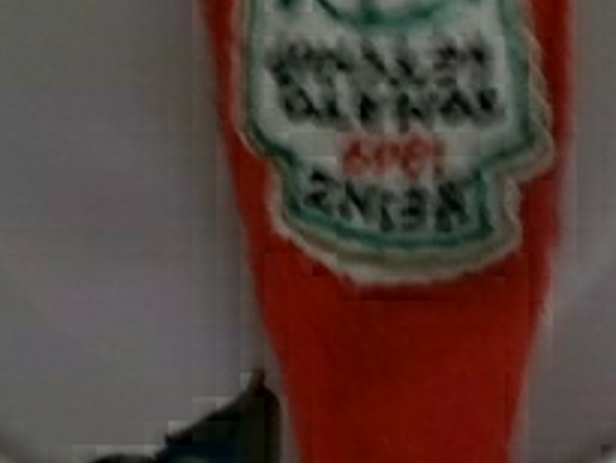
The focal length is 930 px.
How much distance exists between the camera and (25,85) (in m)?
0.213

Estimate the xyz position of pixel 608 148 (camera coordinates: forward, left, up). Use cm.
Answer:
(20.9, -6.8, 1.9)

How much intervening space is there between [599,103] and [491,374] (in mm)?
66

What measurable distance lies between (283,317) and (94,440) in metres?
0.057

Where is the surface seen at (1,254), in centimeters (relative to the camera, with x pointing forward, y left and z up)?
(21.6, 7.1, -0.5)

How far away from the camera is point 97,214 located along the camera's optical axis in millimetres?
216

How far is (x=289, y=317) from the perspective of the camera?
197 millimetres

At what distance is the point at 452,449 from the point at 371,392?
0.068ft

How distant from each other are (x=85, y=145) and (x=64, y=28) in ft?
0.088

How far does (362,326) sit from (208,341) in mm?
41

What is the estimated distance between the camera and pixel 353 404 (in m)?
0.195

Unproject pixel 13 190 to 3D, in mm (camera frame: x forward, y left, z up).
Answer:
(215, 68, 9)

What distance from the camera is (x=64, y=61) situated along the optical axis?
212 mm

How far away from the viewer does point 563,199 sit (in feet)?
0.687

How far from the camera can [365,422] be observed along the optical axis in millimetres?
194

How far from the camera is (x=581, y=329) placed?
8.32 inches

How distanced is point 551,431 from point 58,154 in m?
0.129

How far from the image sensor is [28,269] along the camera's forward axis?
216mm
